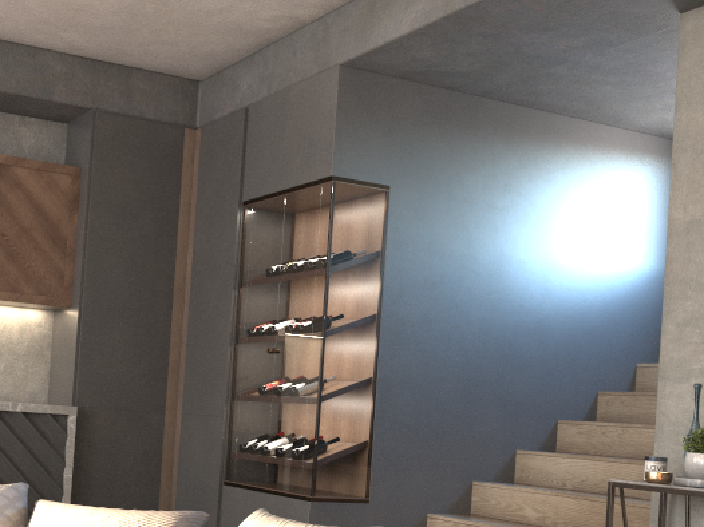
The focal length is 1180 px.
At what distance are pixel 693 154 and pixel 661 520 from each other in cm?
149

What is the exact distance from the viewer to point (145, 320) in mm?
7197

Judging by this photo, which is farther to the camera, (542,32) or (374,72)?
(374,72)

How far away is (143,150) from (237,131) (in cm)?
70

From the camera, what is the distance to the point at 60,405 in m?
6.78

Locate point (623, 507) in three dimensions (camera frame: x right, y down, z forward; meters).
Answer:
(1.06, 0.96, 4.68)

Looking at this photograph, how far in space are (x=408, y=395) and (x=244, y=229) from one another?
4.70 ft

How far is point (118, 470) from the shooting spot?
7020 millimetres

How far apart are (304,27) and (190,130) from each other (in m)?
1.34

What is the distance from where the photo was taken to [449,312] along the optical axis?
6310 millimetres

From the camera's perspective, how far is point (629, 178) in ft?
23.1

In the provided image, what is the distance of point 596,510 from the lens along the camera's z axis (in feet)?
18.1

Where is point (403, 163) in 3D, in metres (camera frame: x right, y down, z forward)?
(0.26, -0.51, 6.23)

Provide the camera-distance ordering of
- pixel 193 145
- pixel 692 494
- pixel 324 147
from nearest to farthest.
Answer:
1. pixel 692 494
2. pixel 324 147
3. pixel 193 145

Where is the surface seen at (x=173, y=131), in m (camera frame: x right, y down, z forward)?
(-1.11, -0.82, 7.41)

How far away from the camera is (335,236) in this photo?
598 centimetres

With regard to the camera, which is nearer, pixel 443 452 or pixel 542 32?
pixel 542 32

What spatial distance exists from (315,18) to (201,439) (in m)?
2.47

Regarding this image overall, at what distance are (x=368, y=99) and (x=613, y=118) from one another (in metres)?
1.53

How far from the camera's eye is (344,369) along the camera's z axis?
5.94m

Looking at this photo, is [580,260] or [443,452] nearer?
[443,452]

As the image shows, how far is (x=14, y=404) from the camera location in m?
6.63

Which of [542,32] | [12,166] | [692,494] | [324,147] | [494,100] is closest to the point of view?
[692,494]
